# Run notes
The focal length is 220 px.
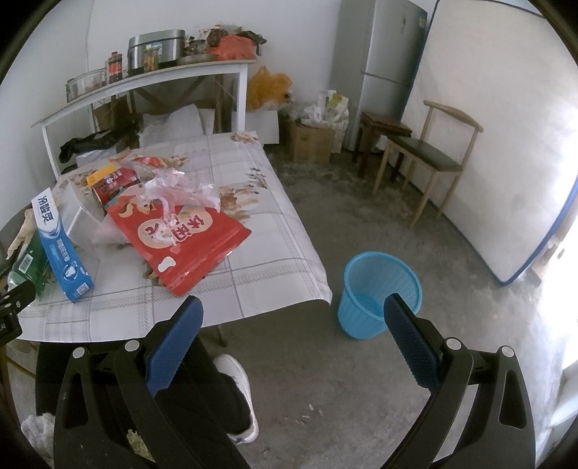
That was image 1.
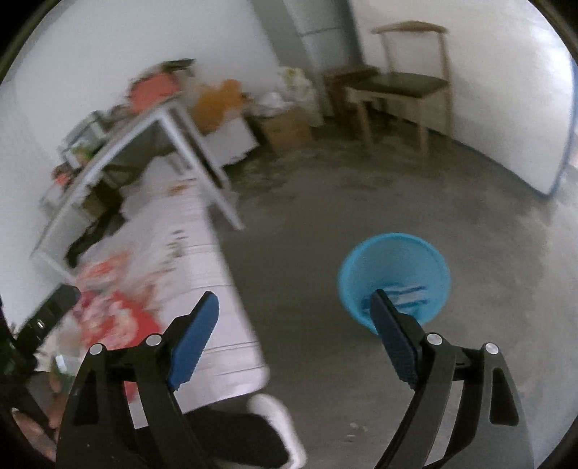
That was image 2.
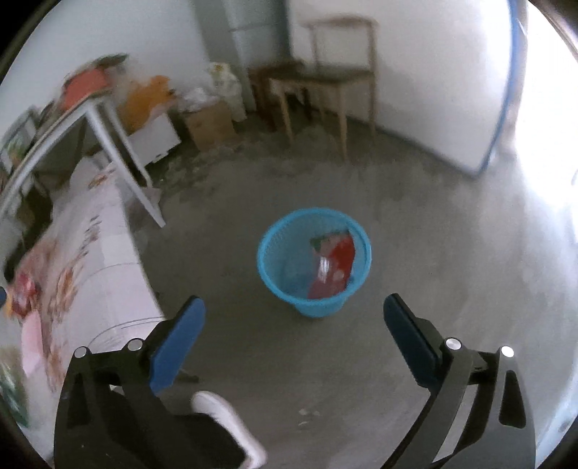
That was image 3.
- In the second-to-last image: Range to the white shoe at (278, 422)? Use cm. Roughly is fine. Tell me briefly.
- Roughly 42 cm.
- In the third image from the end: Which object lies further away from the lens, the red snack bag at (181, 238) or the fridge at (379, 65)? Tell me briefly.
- The fridge is further away.
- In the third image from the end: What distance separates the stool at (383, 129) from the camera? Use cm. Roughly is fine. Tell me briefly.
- Maybe 122 cm.
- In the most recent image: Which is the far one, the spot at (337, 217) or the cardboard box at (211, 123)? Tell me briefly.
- I'd go with the cardboard box at (211, 123).
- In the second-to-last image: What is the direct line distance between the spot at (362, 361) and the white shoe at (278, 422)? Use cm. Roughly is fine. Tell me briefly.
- Just about 28 cm.
